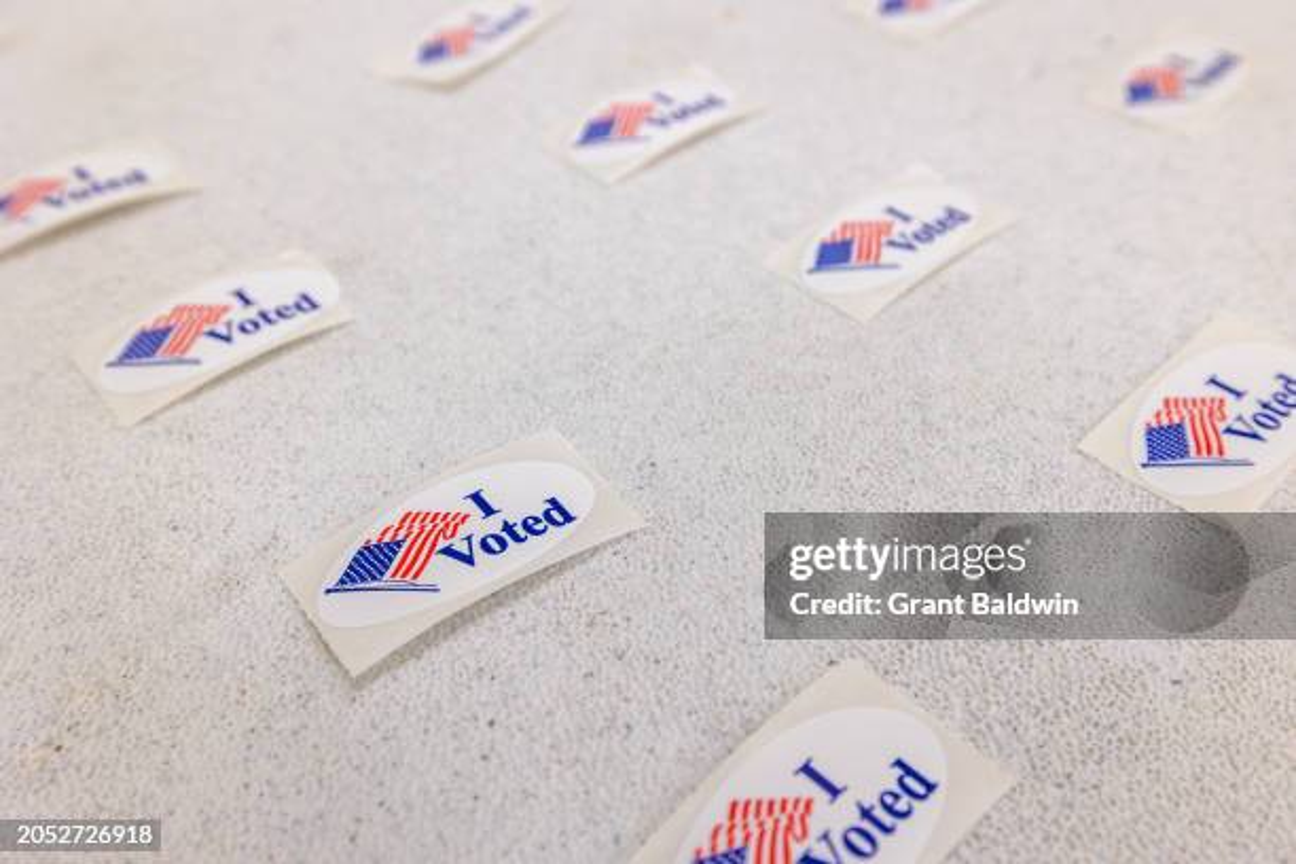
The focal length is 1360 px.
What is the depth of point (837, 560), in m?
0.239
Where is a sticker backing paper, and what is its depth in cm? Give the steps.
Pixel: (454, 547)
Edges: (310, 615), (602, 479)
Span in the image = √((602 - 310)² + (615 - 479)²) = 322 px
True span ≈ 5.7 cm
Depth = focal length · true span / span in the image = 1360 · 5.7 / 322 = 24.1 cm
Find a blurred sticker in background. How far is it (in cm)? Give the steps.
Pixel: (888, 242)
Edges: (790, 280), (996, 206)
Span in the image = √((996 - 790)² + (280 - 206)²) = 219 px
True span ≈ 4.6 cm
Depth = focal length · true span / span in the image = 1360 · 4.6 / 219 = 28.6 cm
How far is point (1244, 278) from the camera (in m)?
0.275
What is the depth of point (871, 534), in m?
0.242
